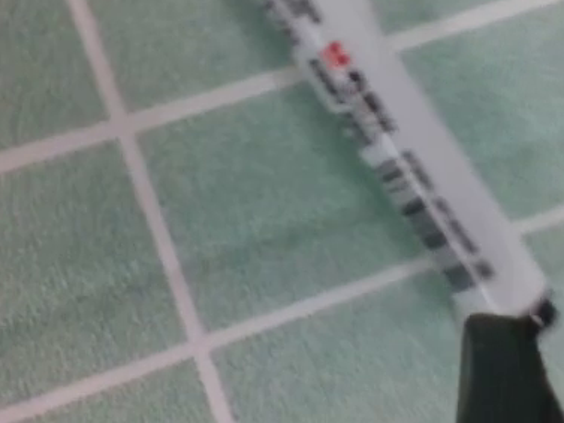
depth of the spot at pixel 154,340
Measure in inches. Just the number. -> 5.9
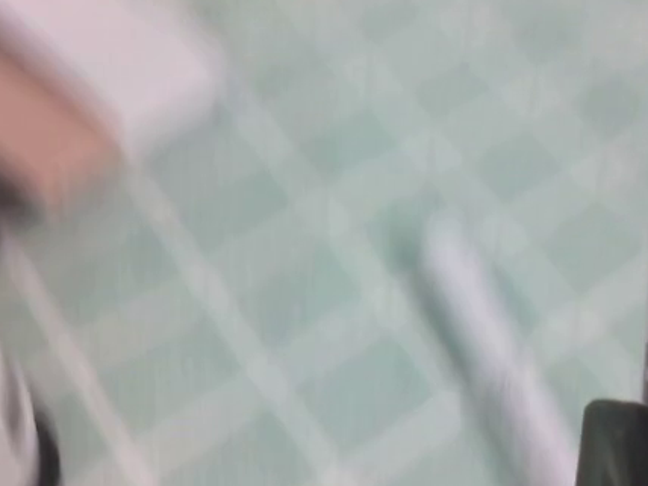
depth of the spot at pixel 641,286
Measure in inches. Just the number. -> 12.6
